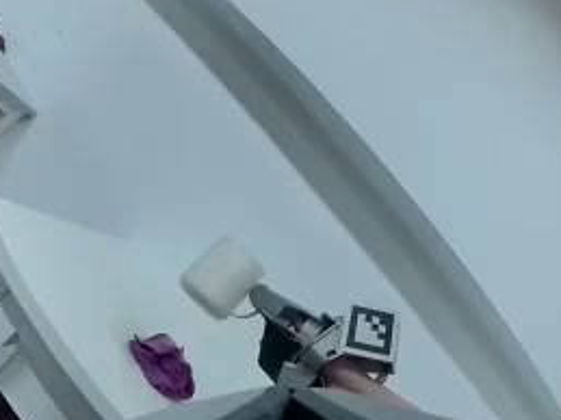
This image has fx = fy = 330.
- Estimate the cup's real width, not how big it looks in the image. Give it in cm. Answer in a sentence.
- Measured across, the cup comes to 9.0 cm.
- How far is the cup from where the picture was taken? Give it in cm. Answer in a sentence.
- The cup lies at roughly 41.7 cm from the camera.
